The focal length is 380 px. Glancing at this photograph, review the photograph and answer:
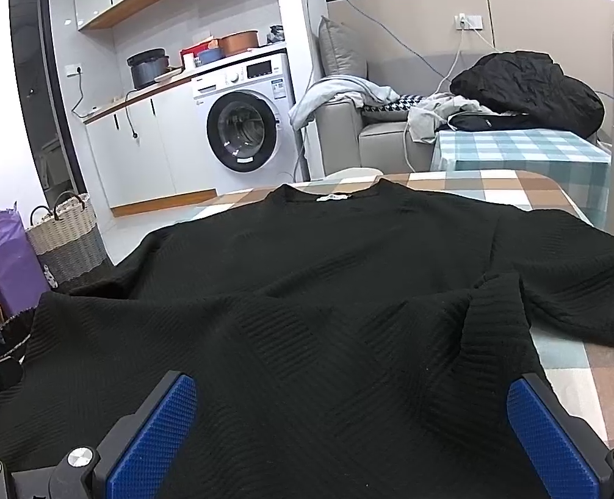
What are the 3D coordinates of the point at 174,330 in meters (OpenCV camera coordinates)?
(-0.124, 0.073, 0.321)

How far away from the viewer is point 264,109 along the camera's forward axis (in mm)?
2062

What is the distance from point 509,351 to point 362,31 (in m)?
2.617

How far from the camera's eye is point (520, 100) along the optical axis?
1478 millimetres

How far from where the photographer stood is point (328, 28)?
1970mm

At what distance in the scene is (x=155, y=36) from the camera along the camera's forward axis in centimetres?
265.8

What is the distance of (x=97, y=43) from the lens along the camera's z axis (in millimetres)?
2630

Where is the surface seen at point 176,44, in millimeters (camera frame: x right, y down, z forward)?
(-1131, -1724, 2639)

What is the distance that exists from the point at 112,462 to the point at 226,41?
256.5 cm

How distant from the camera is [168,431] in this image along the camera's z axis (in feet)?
0.324

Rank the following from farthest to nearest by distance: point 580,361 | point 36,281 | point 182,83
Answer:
point 182,83, point 36,281, point 580,361

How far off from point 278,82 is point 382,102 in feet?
2.063

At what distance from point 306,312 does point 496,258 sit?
0.636 feet

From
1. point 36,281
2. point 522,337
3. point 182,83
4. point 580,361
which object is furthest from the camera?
point 182,83

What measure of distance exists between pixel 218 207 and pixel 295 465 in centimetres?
54.4

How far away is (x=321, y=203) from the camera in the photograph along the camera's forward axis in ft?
1.888

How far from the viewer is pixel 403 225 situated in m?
0.456

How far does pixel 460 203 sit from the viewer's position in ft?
1.567

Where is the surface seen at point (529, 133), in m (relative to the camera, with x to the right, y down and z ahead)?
(0.923, -0.509, 1.309)

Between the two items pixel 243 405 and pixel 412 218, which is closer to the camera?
pixel 243 405

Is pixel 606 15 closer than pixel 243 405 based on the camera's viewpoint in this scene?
No

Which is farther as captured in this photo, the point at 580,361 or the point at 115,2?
the point at 115,2

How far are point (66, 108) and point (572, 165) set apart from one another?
3.394 meters
